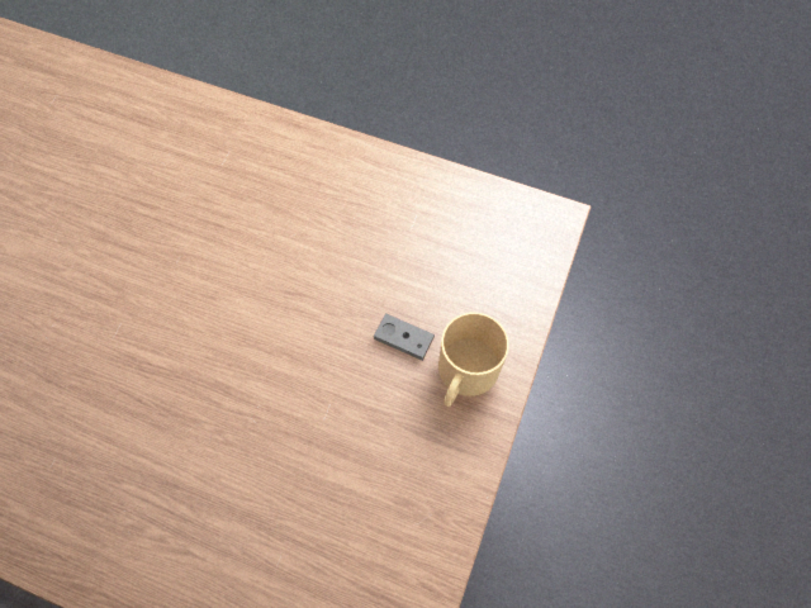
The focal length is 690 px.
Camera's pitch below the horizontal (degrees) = 64
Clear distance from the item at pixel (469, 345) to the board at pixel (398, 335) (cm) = 2
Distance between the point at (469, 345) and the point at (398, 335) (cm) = 10
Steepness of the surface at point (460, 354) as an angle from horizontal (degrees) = 0
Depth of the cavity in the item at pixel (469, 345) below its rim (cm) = 8
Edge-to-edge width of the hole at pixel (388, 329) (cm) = 2
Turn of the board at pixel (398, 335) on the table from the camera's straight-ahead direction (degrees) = 66
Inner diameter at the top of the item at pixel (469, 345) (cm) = 8
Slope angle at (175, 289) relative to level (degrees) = 0
